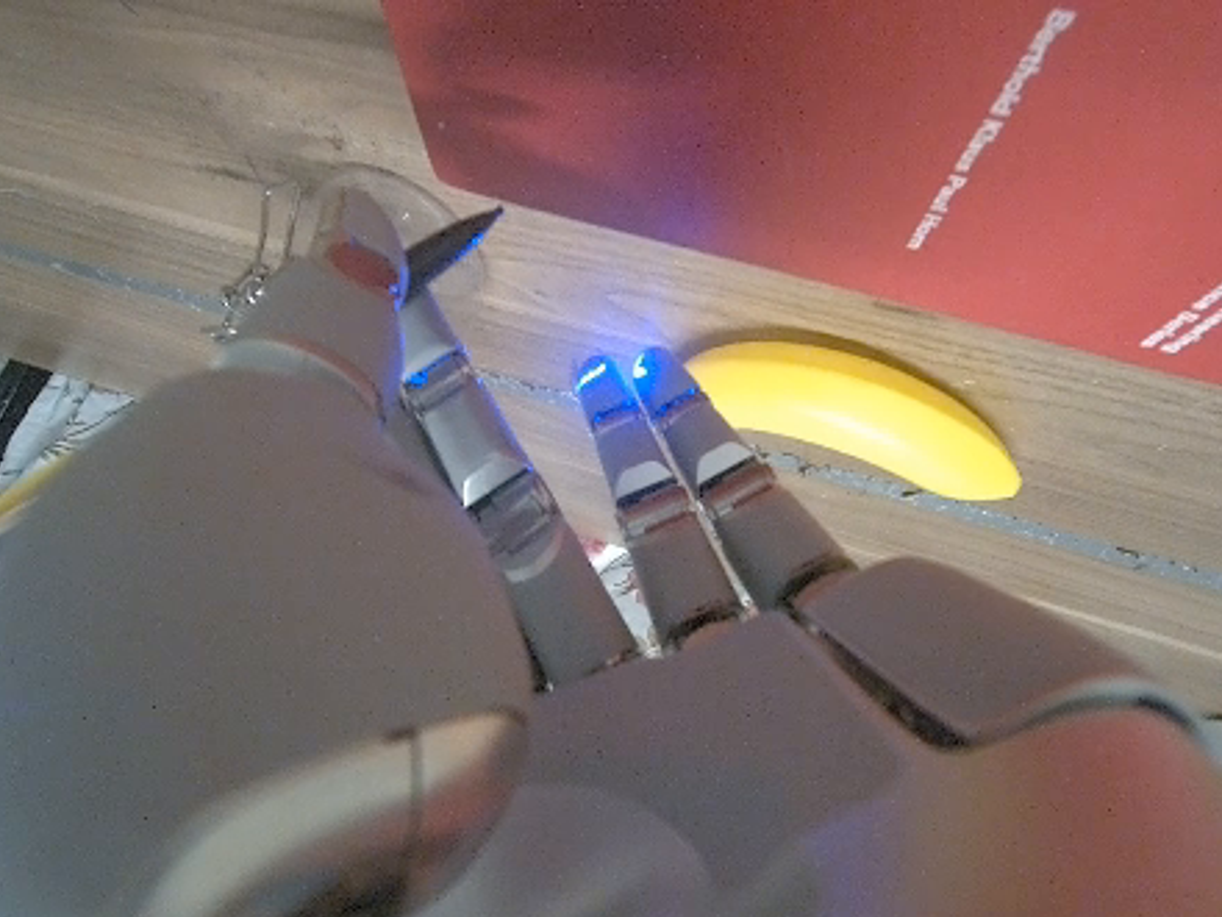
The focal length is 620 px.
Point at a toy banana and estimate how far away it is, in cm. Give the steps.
Position in the image: (856, 418)
Edges: (695, 355), (1016, 464)
Apparent size = √((1016 − 695)² + (464 − 355)²) = 339 px
Actual size ≈ 14.1 cm
Distance = focal length × actual size / apparent size = 620 × 14.1 / 339 = 25.8 cm
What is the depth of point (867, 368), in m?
0.245
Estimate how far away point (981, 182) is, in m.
0.136
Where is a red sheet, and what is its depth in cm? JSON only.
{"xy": [1051, 140], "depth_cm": 12.5}
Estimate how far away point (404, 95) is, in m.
0.210
